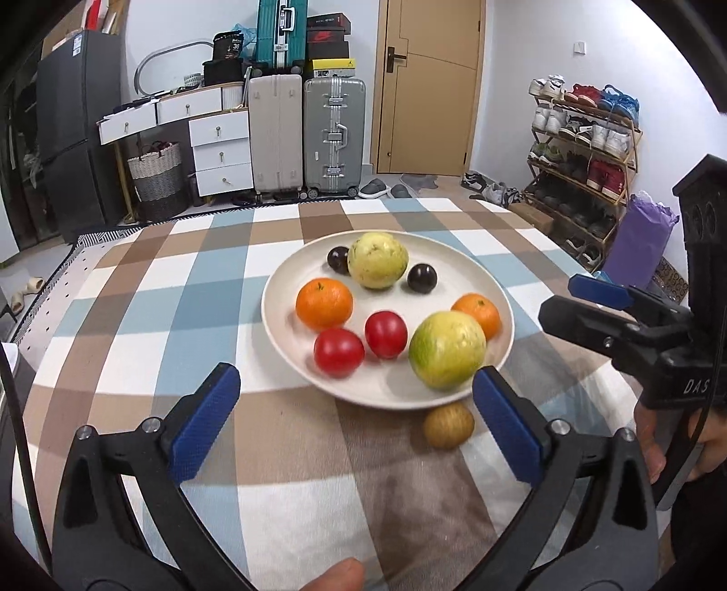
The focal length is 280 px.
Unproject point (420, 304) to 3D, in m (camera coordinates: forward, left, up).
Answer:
(0.240, -0.056, -0.016)

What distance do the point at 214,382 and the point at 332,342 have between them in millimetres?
88

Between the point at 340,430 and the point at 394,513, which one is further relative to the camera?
the point at 340,430

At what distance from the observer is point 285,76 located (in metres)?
1.249

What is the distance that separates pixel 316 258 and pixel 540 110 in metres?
1.916

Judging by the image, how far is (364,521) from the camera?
10.6cm

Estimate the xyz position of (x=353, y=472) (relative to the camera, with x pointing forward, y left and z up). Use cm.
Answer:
(13.0, 0.2, -10.3)

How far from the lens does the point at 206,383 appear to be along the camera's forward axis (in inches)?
3.35

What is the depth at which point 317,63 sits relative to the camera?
4.384ft

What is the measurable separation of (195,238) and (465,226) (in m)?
0.383

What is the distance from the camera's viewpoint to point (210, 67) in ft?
3.685

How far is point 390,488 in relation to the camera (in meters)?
0.123

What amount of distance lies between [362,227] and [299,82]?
1.488m

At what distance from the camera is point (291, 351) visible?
184 mm

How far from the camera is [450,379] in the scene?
146 millimetres

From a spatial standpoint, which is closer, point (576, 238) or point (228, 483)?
point (228, 483)

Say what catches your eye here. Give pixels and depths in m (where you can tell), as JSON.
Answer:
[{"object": "small brown kiwi-like fruit", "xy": [449, 425], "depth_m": 0.130}, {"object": "cream plate", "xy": [282, 314], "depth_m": 0.211}, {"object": "shoe rack", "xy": [586, 150]}]

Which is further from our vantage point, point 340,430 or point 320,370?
point 320,370
